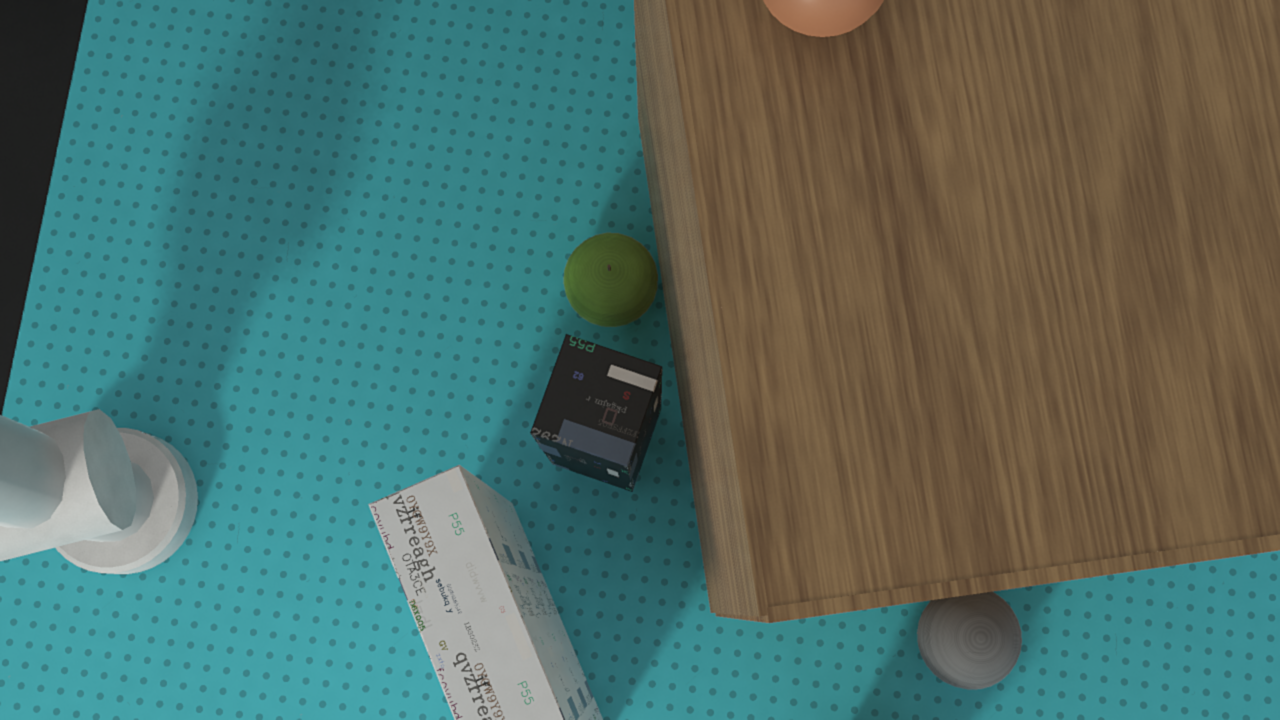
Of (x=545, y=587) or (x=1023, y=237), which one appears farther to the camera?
(x=545, y=587)

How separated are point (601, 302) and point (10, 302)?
132.8 cm

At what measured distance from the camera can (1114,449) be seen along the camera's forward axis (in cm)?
56.2

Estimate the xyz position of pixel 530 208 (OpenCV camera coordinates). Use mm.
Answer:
(-87, -120, 1096)

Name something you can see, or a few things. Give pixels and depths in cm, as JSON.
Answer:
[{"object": "ball", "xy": [969, 639], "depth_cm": 96.2}]

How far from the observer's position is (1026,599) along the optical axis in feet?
3.405

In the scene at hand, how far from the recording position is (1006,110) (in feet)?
1.928

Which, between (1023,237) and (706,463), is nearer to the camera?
(1023,237)

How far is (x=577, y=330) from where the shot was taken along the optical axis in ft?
3.537

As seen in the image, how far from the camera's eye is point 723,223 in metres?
0.580

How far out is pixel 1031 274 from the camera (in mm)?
575

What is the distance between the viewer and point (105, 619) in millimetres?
1043

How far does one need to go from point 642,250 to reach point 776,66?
1.471 feet

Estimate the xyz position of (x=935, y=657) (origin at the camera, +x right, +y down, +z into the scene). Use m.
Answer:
(0.209, 0.210, 0.977)

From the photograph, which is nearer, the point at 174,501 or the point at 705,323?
the point at 705,323

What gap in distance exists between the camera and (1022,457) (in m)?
0.561

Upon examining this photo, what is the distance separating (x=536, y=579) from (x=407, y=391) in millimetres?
198

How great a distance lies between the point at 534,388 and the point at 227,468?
24.3cm
